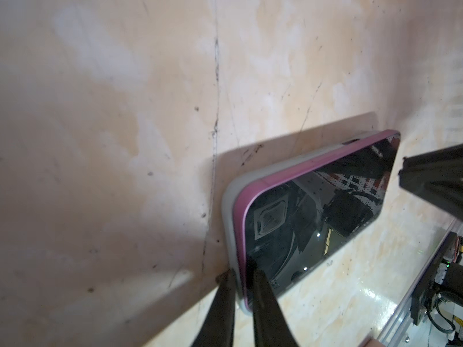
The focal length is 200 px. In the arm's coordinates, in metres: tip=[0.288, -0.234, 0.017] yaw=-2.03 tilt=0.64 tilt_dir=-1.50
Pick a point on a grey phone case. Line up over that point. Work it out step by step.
Grey phone case: at (228, 210)
Where the gripper would land: (242, 284)
Offset right in the picture ~ -0.005 m
Offset up in the picture ~ 0.035 m
Picture right, in the arm's axes = (cos(yaw), sin(yaw)) = (cos(-2.03), sin(-2.03)) = (-0.443, -0.896)
Picture up, in the arm's axes = (-sin(yaw), cos(yaw)) = (0.896, -0.443)
Move = offset right * picture right + offset up * picture up = -0.005 * (-0.443, -0.896) + 0.035 * (0.896, -0.443) = (0.034, -0.011) m
New position = tip + move = (0.288, -0.234) + (0.034, -0.011) = (0.322, -0.245) m
Length of the move = sqrt(0.034**2 + (-0.011)**2) = 0.036 m
Lined up before the move (within 0.02 m)? 0.036 >= 0.02, so no
